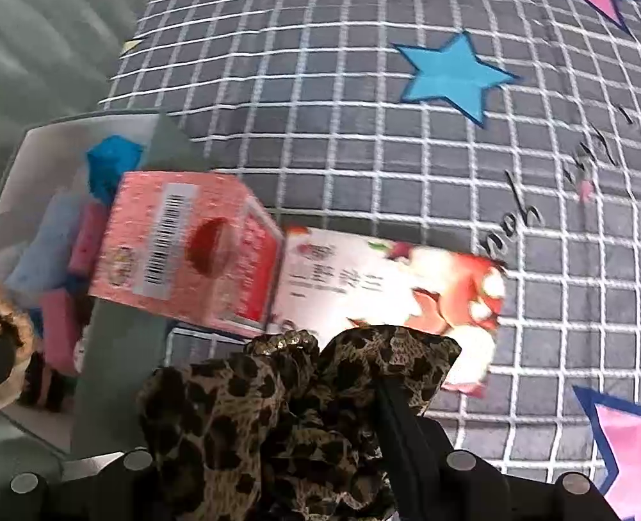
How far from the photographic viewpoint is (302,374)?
0.110m

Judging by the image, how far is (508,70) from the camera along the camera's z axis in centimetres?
35.0

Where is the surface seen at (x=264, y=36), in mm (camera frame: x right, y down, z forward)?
(-62, -266, 412)

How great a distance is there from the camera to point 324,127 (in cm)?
36.6

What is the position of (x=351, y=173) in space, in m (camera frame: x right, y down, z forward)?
(0.028, -0.078, 0.349)

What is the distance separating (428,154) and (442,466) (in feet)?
1.015

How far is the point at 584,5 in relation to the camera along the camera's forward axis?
0.356 m

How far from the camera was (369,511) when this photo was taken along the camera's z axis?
0.317ft

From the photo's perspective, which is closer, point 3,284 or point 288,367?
point 288,367

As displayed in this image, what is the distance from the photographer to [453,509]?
66 mm

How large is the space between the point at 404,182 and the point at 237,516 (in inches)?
12.05

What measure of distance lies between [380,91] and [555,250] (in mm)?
223

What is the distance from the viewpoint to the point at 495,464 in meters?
0.258

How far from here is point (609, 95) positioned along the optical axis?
0.322 meters

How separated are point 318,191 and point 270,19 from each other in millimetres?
251

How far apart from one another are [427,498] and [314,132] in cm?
34.4

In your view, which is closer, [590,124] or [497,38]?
[590,124]

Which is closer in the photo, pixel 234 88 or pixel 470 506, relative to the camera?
pixel 470 506

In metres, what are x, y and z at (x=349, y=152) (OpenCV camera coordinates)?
(0.028, -0.100, 0.355)

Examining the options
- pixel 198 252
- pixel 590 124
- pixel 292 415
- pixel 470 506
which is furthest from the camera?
pixel 590 124

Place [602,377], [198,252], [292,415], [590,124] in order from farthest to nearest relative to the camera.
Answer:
[590,124] > [602,377] > [198,252] > [292,415]

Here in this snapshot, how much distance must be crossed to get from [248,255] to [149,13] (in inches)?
19.52

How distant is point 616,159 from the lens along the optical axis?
306 millimetres
